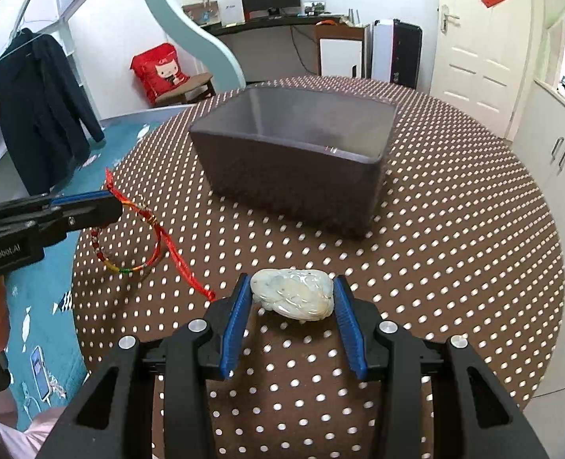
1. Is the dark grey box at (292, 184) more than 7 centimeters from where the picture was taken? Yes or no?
Yes
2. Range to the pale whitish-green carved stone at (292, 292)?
11.7 centimeters
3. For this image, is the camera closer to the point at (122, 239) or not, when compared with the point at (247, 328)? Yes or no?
No
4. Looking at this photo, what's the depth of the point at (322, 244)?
16.9 centimeters
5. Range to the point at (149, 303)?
15.2 centimeters
